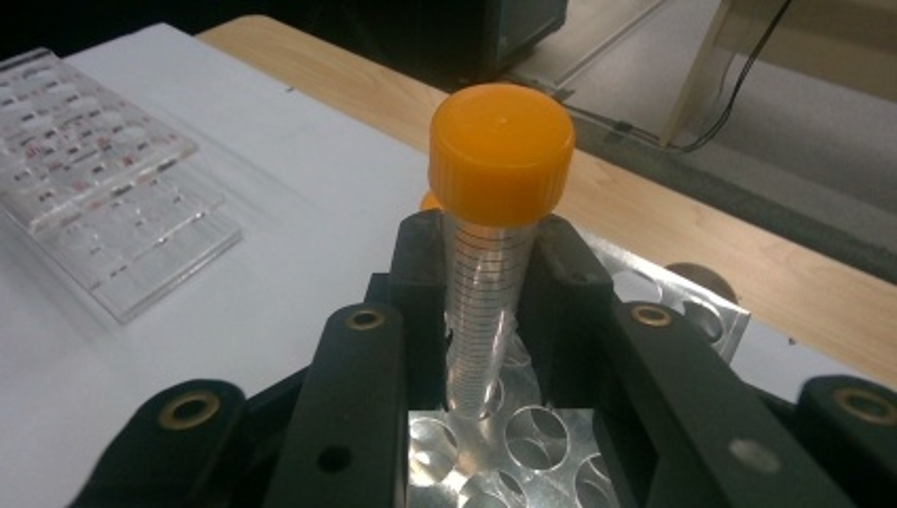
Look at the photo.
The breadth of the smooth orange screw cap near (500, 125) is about 0.8 in.
